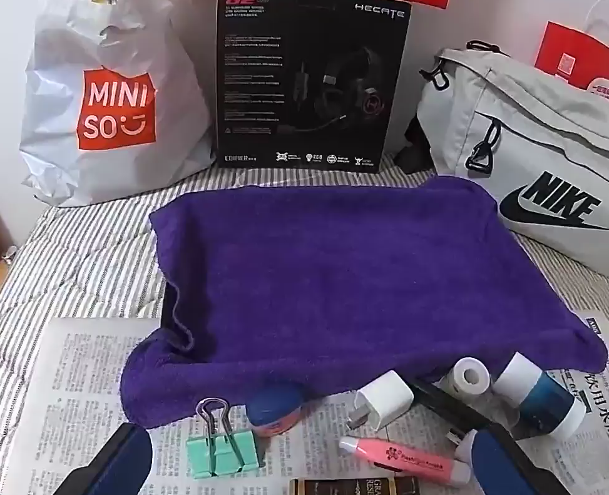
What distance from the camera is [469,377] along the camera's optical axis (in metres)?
0.242

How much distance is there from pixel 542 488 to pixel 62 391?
29.3 cm

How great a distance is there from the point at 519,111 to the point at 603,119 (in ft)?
0.407

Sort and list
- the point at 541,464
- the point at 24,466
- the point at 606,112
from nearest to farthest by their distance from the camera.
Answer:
the point at 24,466
the point at 541,464
the point at 606,112

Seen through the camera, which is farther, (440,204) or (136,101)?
(440,204)

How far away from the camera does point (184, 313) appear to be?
27.1cm

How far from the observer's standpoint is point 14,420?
209 mm

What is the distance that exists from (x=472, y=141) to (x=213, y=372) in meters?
0.368

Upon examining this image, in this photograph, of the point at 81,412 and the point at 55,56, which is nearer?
the point at 81,412

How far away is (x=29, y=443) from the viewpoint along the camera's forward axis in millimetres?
194

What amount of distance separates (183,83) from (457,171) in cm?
32.2

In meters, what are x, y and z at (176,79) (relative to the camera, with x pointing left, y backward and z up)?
(0.129, -0.354, 0.177)

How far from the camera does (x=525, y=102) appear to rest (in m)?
0.369

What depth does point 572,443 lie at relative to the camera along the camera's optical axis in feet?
0.723

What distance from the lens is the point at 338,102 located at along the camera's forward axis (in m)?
0.440

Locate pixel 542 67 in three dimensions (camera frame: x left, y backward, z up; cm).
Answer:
(-35.4, -46.2, 29.6)

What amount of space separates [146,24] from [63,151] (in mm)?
170

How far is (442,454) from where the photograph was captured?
0.218 meters

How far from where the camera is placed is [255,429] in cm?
22.6

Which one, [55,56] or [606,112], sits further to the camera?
[606,112]

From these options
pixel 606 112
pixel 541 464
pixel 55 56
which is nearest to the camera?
pixel 541 464

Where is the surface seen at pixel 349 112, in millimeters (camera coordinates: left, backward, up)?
(-53, -449, 166)

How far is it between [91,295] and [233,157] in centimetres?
25.0
